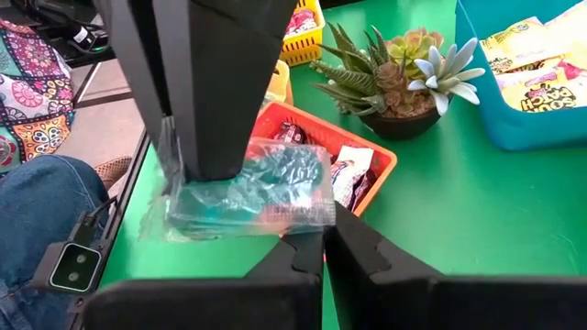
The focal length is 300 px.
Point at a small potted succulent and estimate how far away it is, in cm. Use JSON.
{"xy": [394, 82], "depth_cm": 24.7}
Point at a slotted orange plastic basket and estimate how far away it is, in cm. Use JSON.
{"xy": [326, 136], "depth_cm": 30.0}
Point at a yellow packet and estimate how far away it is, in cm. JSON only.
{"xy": [518, 46], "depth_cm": 31.5}
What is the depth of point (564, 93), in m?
0.273
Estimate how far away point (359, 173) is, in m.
0.256
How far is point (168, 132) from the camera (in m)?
0.069
